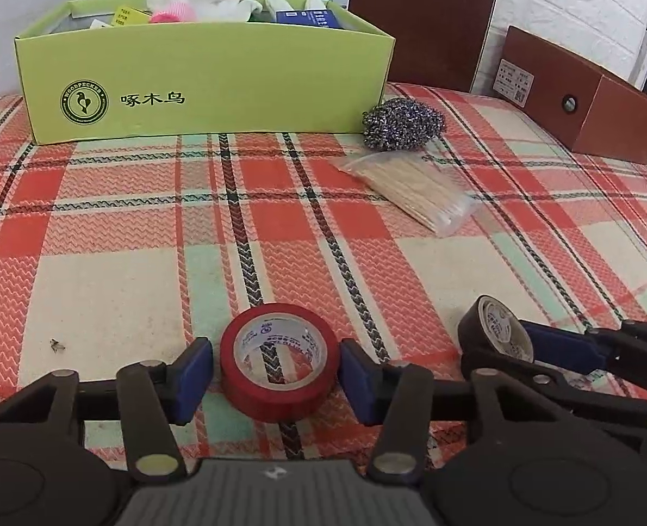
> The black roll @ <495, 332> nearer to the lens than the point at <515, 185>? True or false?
true
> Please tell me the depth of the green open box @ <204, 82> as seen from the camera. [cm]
It's about 25.5cm away.
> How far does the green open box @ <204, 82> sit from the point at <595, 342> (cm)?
I'd say 28.6cm.
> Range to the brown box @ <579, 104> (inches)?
It's about 15.6in away.
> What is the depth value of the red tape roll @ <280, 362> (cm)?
Somewhere near 16.0cm.
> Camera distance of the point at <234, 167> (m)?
0.261m from the camera.
